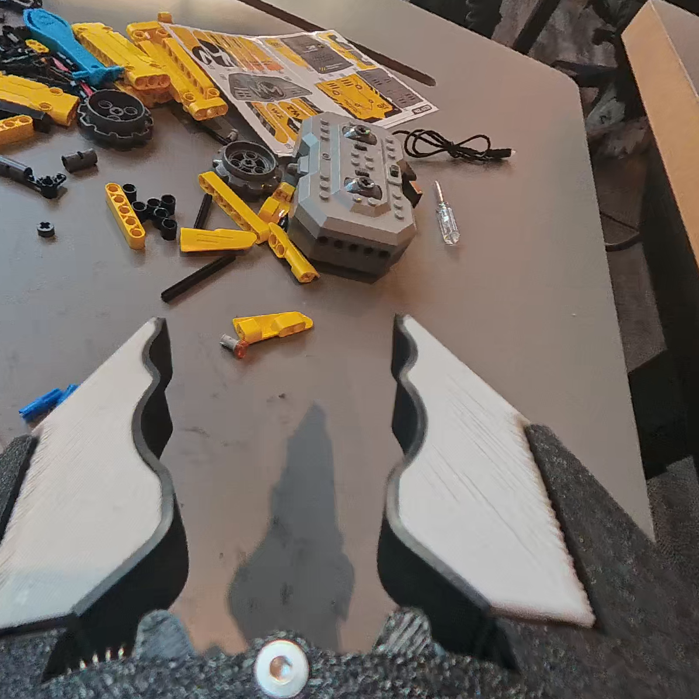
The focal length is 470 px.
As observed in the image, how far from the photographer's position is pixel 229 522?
16.3 centimetres

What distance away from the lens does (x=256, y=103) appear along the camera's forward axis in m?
0.314

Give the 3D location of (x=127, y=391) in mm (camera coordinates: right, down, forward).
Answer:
(-48, 9, 95)

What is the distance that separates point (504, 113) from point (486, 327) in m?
0.277

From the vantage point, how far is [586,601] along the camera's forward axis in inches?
2.61

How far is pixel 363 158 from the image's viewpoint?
26.3 centimetres

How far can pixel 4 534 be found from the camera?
6.3 cm

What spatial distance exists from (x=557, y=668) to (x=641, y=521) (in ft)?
0.694

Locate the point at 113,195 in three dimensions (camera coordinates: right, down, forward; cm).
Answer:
(-11.8, -7.6, 22.3)

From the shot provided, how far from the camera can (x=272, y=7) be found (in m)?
0.427

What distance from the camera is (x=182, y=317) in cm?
20.6

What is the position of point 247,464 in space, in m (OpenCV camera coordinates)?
(-0.041, 0.045, 0.178)

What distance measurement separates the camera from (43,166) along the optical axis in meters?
0.226

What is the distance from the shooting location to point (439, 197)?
33.2cm
